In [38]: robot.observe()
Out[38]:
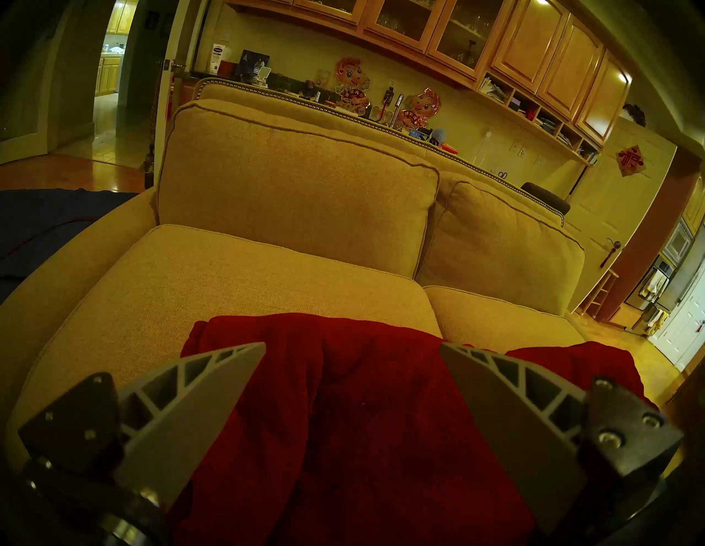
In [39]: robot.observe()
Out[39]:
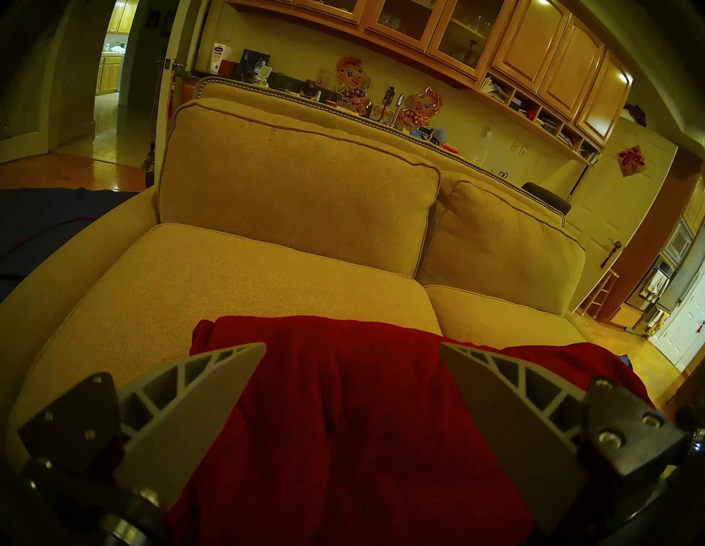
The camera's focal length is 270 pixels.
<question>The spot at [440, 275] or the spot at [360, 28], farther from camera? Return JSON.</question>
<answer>{"estimate": "spot at [360, 28]"}</answer>
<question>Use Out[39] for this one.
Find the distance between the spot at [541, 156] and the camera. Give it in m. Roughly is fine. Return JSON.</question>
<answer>{"estimate_m": 2.2}</answer>
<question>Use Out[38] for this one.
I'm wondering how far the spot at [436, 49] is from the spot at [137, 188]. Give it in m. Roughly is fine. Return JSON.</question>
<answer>{"estimate_m": 2.1}</answer>
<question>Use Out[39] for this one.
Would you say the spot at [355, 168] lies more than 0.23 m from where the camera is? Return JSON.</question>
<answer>{"estimate": true}</answer>
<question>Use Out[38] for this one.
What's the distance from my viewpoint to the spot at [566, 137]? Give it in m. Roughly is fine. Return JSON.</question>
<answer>{"estimate_m": 1.9}</answer>
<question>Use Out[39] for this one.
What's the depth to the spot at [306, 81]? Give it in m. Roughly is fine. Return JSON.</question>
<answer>{"estimate_m": 1.8}</answer>
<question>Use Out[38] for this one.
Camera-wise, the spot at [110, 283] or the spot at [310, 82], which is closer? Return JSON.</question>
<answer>{"estimate": "spot at [110, 283]"}</answer>
